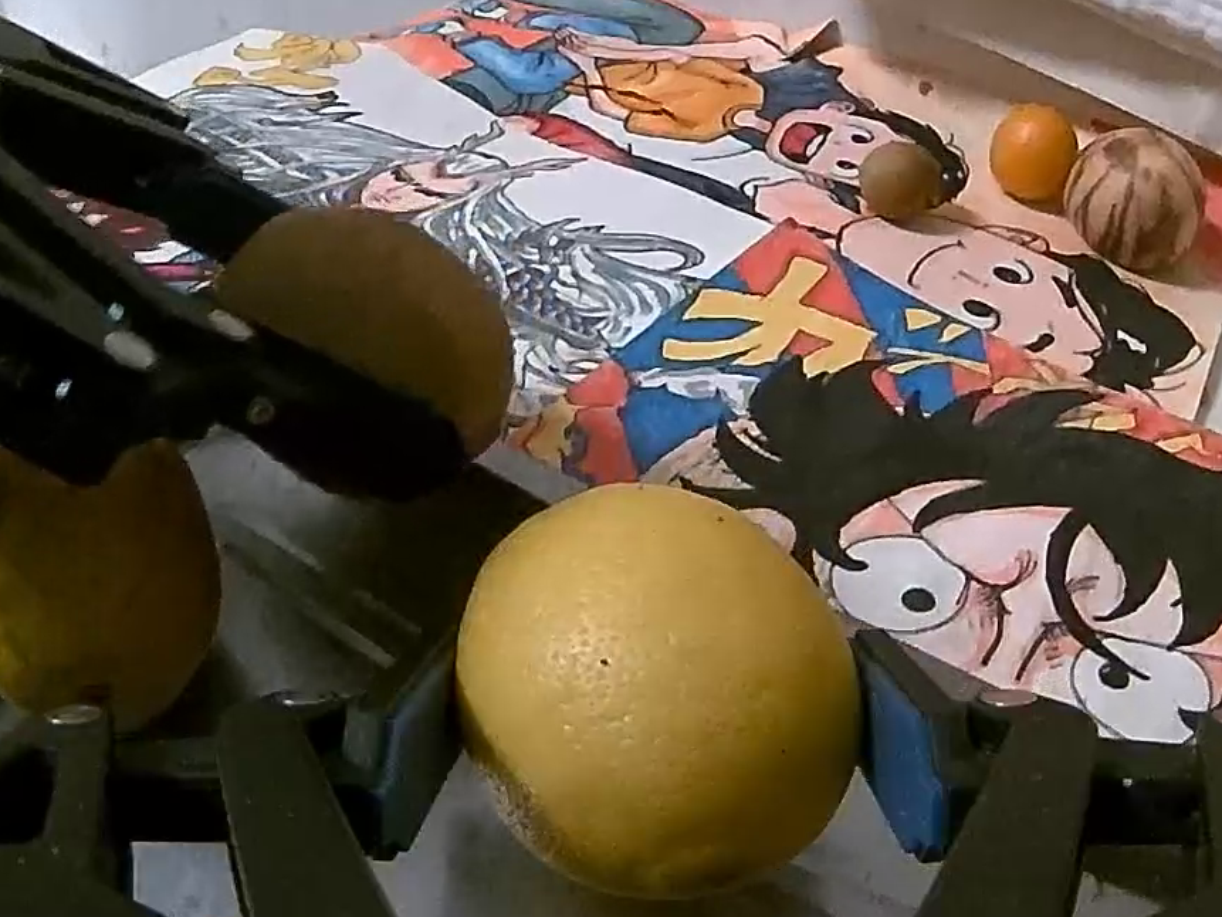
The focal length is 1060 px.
> Compute the norm of the vector from the round yellow citrus at (657, 690) to the striped tan fruit at (1138, 189). Answer in a sentence.
From the round yellow citrus at (657, 690) to the striped tan fruit at (1138, 189) it is 28.5cm.
> What's the round yellow citrus at (657, 690)'s width? Answer in a sentence.
For the round yellow citrus at (657, 690), the width is 4.5cm.
> Which object has the greater depth, the round yellow citrus at (657, 690) or the striped tan fruit at (1138, 189)? Answer in a sentence.
As for the round yellow citrus at (657, 690) and the striped tan fruit at (1138, 189), the farther away is the striped tan fruit.
